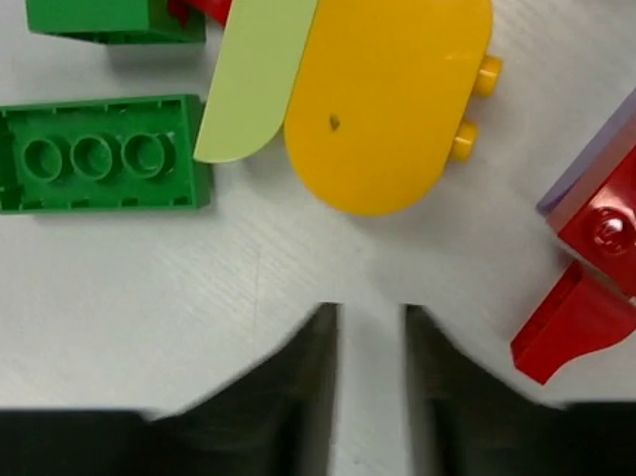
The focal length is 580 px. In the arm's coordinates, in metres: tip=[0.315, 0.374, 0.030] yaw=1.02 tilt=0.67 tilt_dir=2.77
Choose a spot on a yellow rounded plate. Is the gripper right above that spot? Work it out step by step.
Yellow rounded plate: at (396, 61)
Spot straight below the gripper: (381, 292)
Error right in the picture ~ 0.008 m
Error up in the picture ~ 0.063 m
Picture right, in the arm's axes = (cos(yaw), sin(yaw)) = (cos(1.02), sin(1.02)) = (0.523, 0.852)
Picture up, in the arm's axes = (-sin(yaw), cos(yaw)) = (-0.852, 0.523)
Move = error right * picture right + error up * picture up = 0.008 * (0.523, 0.852) + 0.063 * (-0.852, 0.523) = (-0.049, 0.040) m
New position = tip + move = (0.315, 0.374) + (-0.049, 0.040) = (0.266, 0.414) m
Length of the move = sqrt((-0.049)**2 + 0.040**2) = 0.063 m
Lined up (within 0.02 m)? 0.063 >= 0.02, so no
